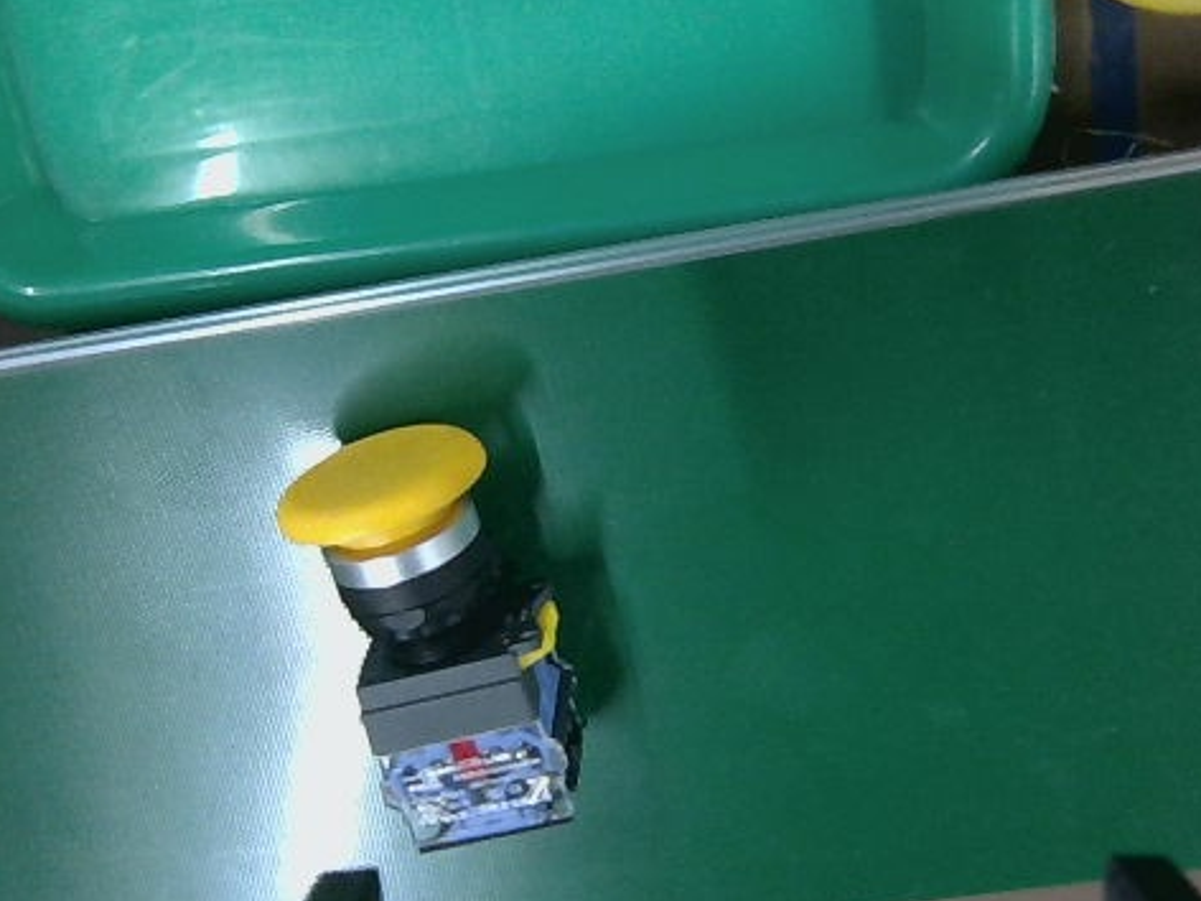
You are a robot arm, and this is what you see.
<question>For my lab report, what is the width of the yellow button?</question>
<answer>Probably around 3.7 centimetres.</answer>
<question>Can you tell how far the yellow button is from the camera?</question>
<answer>About 20.3 centimetres from the camera.</answer>
